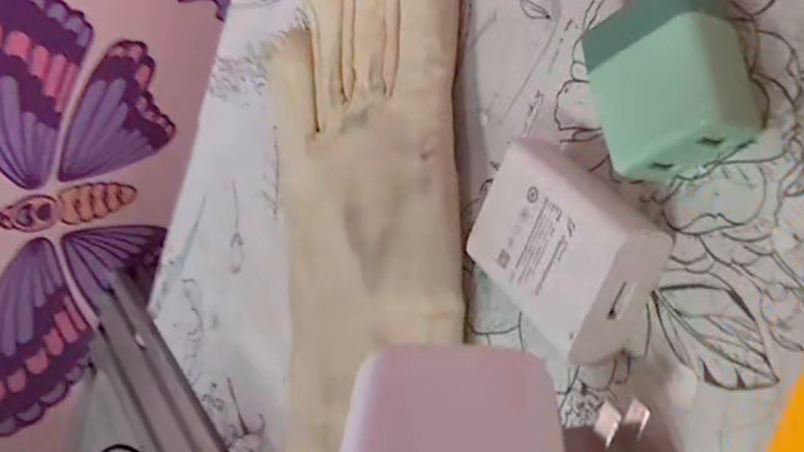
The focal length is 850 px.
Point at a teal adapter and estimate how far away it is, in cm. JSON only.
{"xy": [680, 110], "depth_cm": 24.0}
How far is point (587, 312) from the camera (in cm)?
25.7
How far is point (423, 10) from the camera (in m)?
0.358
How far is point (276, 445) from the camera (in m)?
0.431
